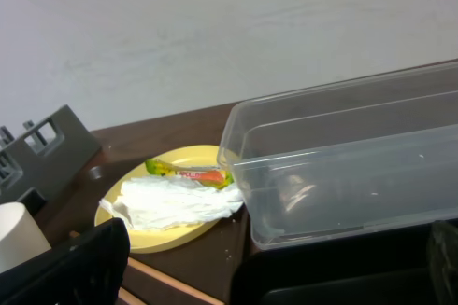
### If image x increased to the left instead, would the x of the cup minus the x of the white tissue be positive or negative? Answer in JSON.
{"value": "positive"}

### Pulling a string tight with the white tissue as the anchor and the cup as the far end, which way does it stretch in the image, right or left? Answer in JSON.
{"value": "left"}

